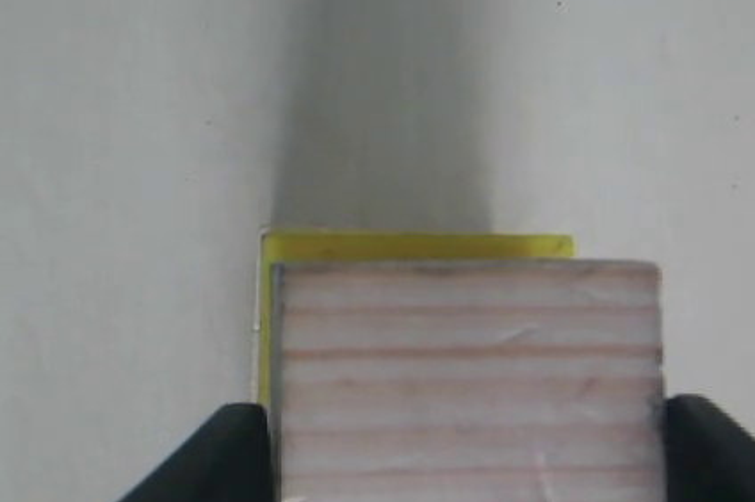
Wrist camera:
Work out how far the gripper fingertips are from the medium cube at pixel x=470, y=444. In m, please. About 0.014 m.
